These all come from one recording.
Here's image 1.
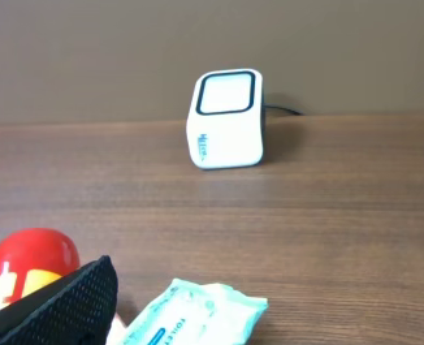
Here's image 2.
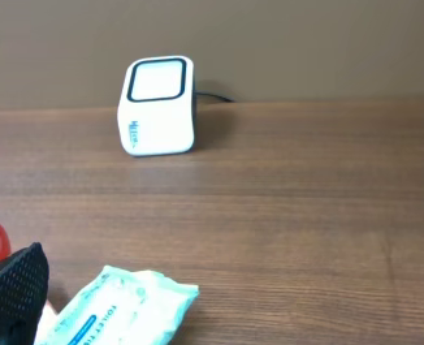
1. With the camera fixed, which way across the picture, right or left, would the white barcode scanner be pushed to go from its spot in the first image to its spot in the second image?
Left
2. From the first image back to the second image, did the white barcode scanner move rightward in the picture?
No
